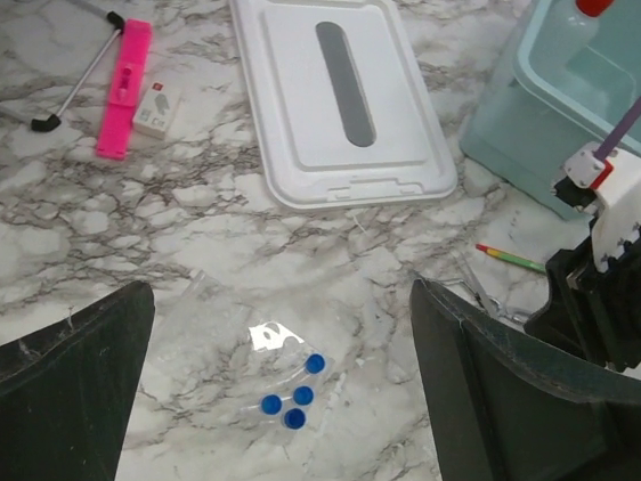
Question: In the camera's view, would moving the gripper a little to the left bring it sideways nearer to the lid near (355, 149)?
Answer: no

Question: Would panning the wrist camera slightly left bring the pink bar near (137, 35) nearer the image centre?
Answer: yes

Question: To widen the gap between the lid near (355, 149) and the pink bar near (137, 35) by moving only the lid near (355, 149), should it be shoved left or right in the image?
Answer: right

